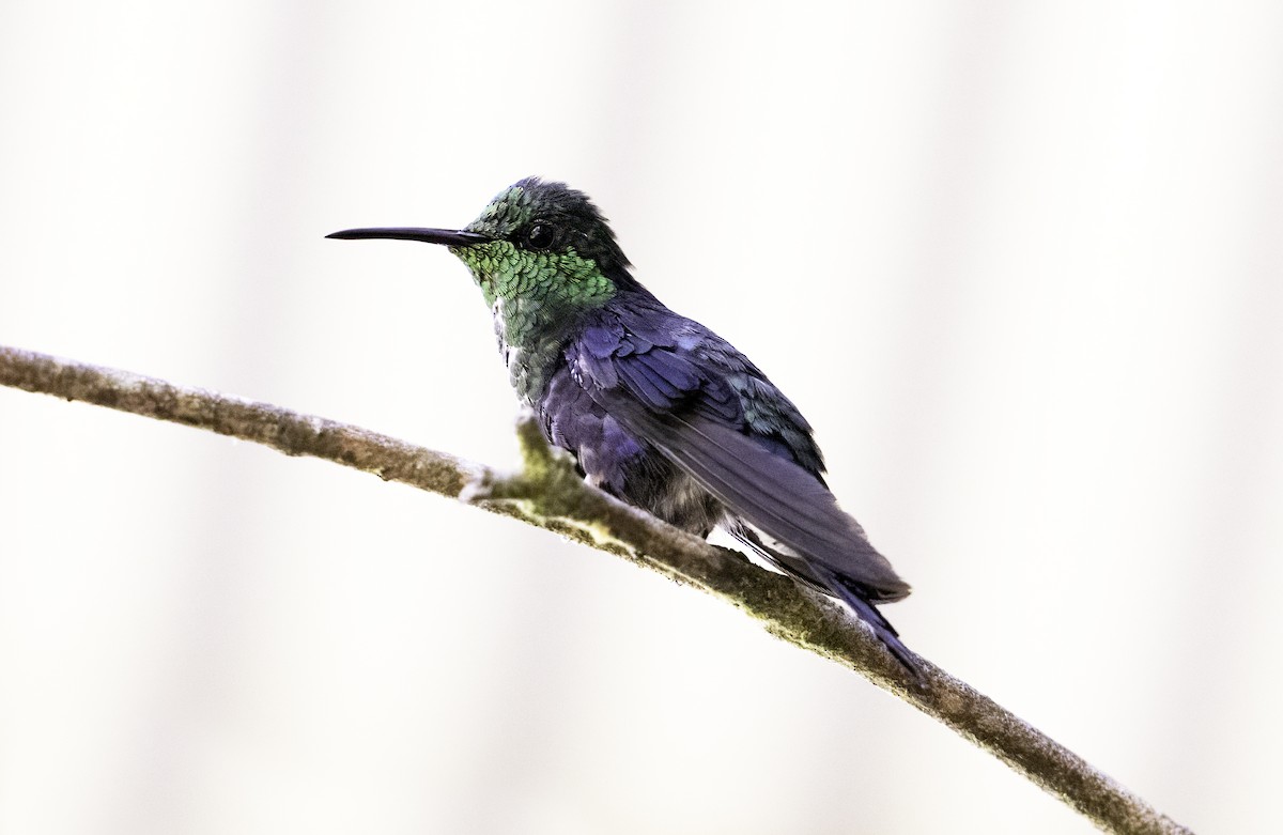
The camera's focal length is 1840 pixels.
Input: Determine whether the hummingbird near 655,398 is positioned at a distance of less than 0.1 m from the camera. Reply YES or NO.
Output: NO
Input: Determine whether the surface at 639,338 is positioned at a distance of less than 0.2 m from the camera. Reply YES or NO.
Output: NO
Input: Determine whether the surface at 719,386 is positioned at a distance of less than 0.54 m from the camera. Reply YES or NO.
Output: YES
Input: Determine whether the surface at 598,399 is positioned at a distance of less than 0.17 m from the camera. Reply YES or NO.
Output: NO
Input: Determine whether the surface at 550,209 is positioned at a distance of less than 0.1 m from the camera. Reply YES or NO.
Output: NO
